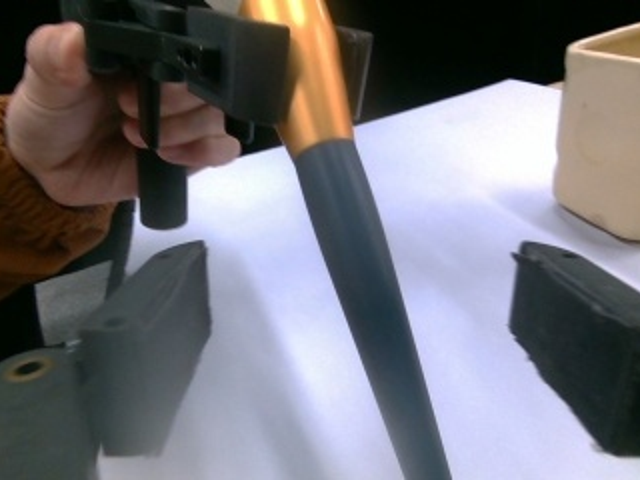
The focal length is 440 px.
the dark handle at column 365, row 291 depth (from camera): 0.10 meters
camera range to pixel column 405, row 169: 0.41 meters
pixel column 409, row 227 camera distance: 0.33 meters
pixel column 409, row 401-to-pixel column 129, row 37 depth gap: 0.02 meters
distance camera to pixel column 135, row 31: 0.12 meters
pixel column 495, row 311 camera distance: 0.24 meters
distance pixel column 405, row 169 to the dark handle at column 365, row 291: 0.33 meters
pixel column 635, row 371 distance from lens: 0.07 meters
